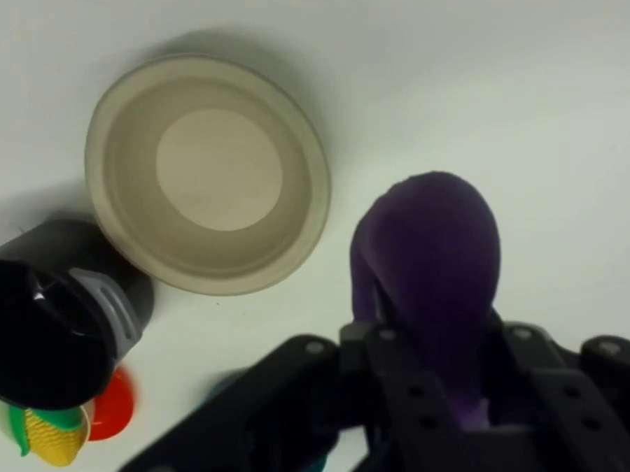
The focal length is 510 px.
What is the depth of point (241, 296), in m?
0.396
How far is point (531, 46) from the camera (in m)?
0.314
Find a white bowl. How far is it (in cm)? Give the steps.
Position in the image: (207, 170)
Edges: (87, 175), (328, 175)
Apparent size = 328 - 87 = 241 px
Actual size ~ 15.2 cm
Distance = focal length * actual size / apparent size = 510 * 15.2 / 241 = 32.2 cm
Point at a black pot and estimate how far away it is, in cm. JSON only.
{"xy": [26, 333], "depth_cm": 36.3}
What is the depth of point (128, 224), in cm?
34.1
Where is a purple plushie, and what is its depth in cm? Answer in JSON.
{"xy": [432, 241], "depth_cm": 14.9}
